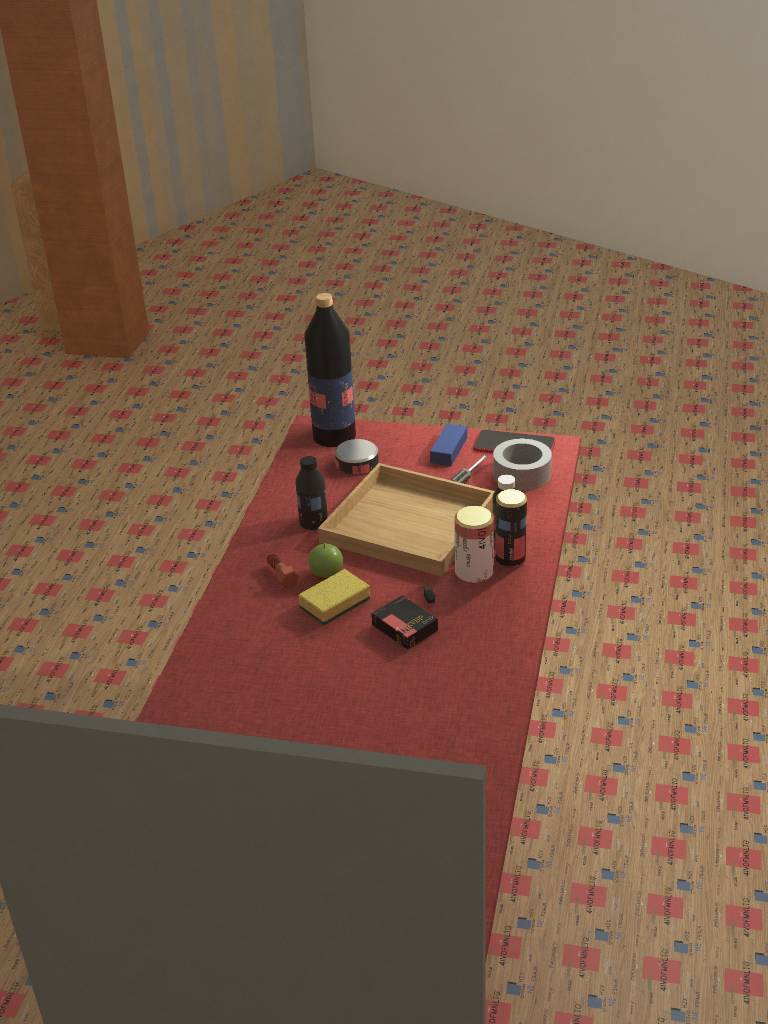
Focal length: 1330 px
Input: Measure pixel (496, 420) to the screwdriver seen at (466, 473), straight line.
Output: 1.7 m.
Input: What distance is there between pixel (466, 525) and pixel (348, 527)?
Output: 0.3 m.
Input: From the camera's point of view, is the screwdriver seen at (466, 473) more than 1 m away? True or false?
Output: True.
Input: Can you measure the tray seen at (402, 518) to pixel (406, 481)?
Output: 0.1 m.
Input: depth from camera for the can seen at (473, 544)
Output: 2.2 m.
Input: What's the distance between pixel (244, 2) and pixel (435, 508)?
Output: 3.7 m.
Input: does the camera sit more than 4 m from the tray seen at (402, 518)
True or false?
Output: False.
